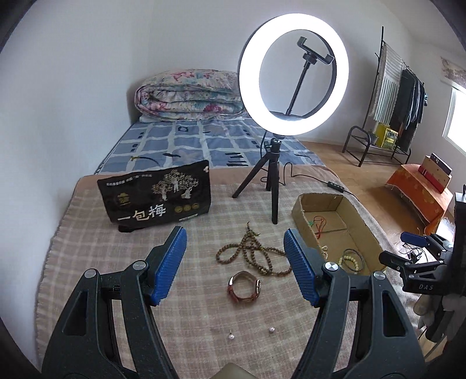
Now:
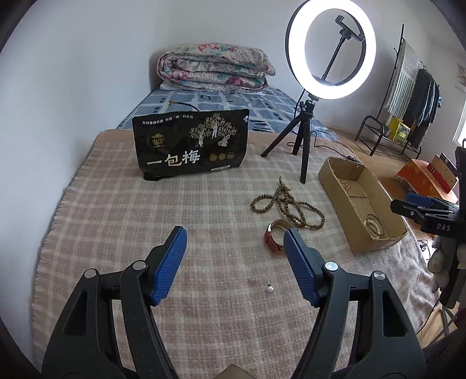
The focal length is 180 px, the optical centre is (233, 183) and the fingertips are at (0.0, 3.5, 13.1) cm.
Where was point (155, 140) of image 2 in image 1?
[121, 198]
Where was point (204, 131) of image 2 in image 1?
[166, 187]
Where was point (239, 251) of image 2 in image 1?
[203, 303]
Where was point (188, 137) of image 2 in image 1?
[151, 193]
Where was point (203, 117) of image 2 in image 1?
[161, 175]
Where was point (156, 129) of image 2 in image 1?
[120, 188]
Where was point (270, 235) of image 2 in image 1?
[231, 288]
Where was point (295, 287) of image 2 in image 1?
[257, 335]
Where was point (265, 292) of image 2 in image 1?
[227, 339]
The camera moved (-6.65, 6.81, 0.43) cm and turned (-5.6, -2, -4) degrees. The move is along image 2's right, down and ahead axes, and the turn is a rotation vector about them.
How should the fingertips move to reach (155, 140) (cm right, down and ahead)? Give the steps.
In image 1: (121, 198)
Lens distortion: too large to triangulate
Depth by eye ≈ 31.7 cm
Right of the camera ≈ -15.0 cm
Down from the camera ≈ -8.3 cm
From the fingertips = (right, down, depth) − fingertips = (-15.0, -8.3, 31.7) − (0.0, 3.5, 13.1) = (-15.0, -11.8, 18.6) cm
Is that point where the fingertips would close? no
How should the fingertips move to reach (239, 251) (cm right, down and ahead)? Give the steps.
In image 1: (203, 303)
Lens distortion: too large to triangulate
Depth by eye ≈ 27.7 cm
Right of the camera ≈ 1.0 cm
Down from the camera ≈ 11.0 cm
From the fingertips = (right, down, depth) − fingertips = (1.0, 11.0, 27.7) − (0.0, 3.5, 13.1) = (1.0, 7.5, 14.6) cm
Is that point where the fingertips would close? no
